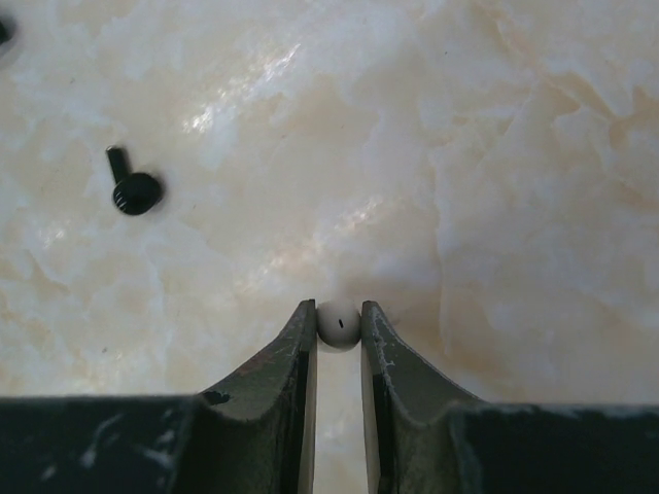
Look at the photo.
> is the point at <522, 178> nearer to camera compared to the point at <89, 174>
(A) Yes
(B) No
A
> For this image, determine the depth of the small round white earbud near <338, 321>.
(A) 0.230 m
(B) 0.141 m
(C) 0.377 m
B
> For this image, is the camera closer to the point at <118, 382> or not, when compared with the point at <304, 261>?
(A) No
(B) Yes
A
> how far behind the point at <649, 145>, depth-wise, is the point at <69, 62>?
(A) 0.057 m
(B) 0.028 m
A
